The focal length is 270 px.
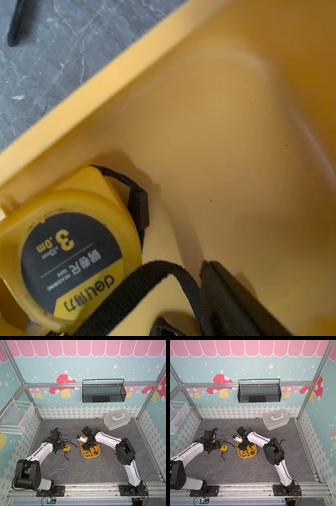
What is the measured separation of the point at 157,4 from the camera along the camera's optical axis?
0.393 feet

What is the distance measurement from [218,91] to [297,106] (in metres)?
0.038

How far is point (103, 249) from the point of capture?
0.104 m

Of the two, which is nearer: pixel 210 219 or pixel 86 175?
pixel 86 175

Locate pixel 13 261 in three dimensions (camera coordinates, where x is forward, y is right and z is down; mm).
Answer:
(95, -57, 33)

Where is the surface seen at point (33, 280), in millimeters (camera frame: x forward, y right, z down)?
(99, -50, 40)

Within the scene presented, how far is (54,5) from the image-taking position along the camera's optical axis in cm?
10.6

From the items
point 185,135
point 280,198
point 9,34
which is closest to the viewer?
point 9,34

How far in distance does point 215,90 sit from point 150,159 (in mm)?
42

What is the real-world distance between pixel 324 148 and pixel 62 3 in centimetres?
13.7

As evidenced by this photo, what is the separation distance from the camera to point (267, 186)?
0.504 ft

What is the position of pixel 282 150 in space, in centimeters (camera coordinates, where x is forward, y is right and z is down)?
(15.1, 5.1, -0.9)

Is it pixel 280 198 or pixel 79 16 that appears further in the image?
pixel 280 198

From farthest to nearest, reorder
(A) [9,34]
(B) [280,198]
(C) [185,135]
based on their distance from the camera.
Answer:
(B) [280,198]
(C) [185,135]
(A) [9,34]

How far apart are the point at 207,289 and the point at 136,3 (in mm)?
107

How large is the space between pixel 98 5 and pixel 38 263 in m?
0.104

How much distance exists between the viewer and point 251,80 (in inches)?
5.47

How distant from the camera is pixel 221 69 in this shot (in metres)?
0.133

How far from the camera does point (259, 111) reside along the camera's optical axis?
0.143 meters

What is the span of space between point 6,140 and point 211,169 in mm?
98

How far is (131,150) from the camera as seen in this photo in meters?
0.129

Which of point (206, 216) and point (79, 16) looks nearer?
point (79, 16)

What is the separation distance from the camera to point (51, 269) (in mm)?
100
